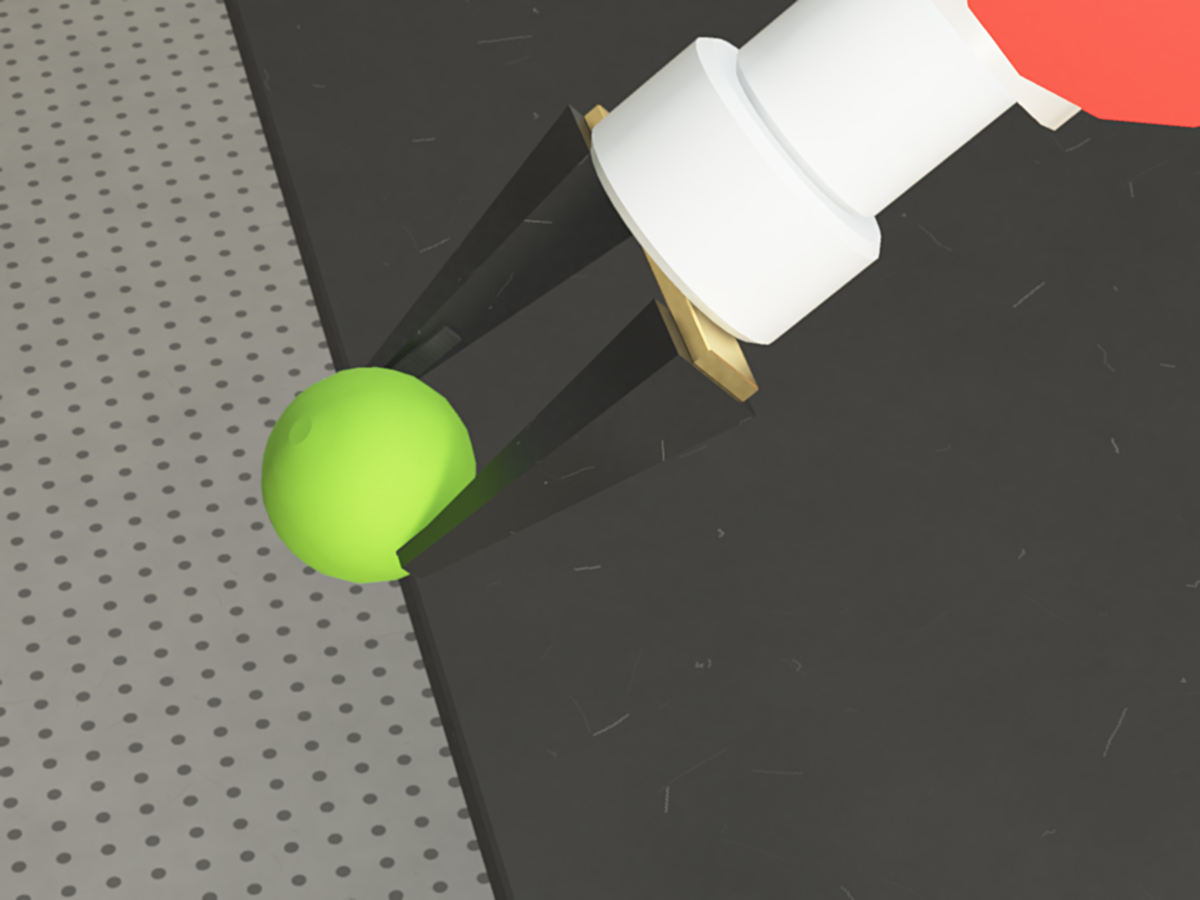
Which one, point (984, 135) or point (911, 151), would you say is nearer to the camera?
point (911, 151)

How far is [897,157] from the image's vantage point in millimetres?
700

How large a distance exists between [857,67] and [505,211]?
0.12m

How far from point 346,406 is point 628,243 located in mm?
448

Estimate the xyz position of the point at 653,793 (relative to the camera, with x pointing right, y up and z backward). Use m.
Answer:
(0.018, -0.117, -0.933)

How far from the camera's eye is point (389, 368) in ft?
2.57

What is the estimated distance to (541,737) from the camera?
0.95 metres

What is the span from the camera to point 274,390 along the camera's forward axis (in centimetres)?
206.0

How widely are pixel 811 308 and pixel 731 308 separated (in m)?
0.03

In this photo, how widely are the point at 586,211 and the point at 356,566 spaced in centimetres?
11.8

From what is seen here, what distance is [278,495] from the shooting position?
2.454ft

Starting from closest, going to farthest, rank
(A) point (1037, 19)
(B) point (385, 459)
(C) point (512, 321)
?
1. (A) point (1037, 19)
2. (B) point (385, 459)
3. (C) point (512, 321)

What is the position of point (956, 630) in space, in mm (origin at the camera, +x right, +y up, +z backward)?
(129, -66, -994)

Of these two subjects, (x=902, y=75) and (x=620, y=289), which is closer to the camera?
(x=902, y=75)

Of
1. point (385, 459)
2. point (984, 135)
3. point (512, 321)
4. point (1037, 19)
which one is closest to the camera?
point (1037, 19)

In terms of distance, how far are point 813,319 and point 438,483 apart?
41.8cm

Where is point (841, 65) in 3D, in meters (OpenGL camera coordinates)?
(0.061, 0.097, -0.691)

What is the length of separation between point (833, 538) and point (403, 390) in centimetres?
31.9

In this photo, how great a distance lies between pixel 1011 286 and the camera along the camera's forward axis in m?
1.15

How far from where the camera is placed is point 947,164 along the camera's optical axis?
122.3 cm

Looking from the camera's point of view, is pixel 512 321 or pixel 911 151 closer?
pixel 911 151

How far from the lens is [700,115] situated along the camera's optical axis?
0.70 meters

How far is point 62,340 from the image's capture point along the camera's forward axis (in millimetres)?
2108
